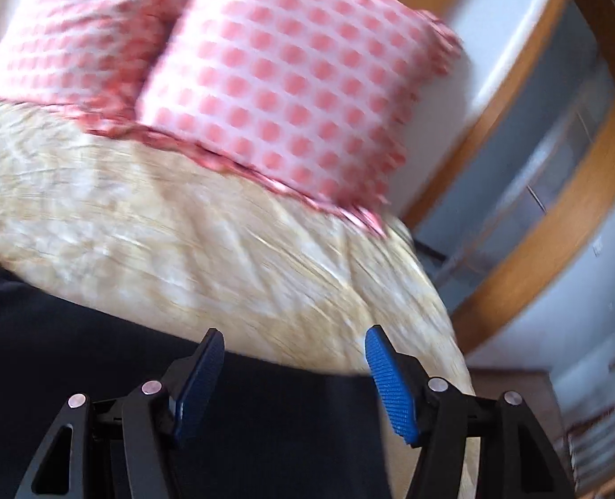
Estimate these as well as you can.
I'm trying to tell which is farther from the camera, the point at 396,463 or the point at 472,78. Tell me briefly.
That would be the point at 472,78.

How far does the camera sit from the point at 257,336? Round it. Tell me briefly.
Around 20 centimetres.

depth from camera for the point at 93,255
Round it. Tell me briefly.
It's roughly 17 centimetres from the lens.

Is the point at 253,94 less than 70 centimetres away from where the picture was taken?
Yep.

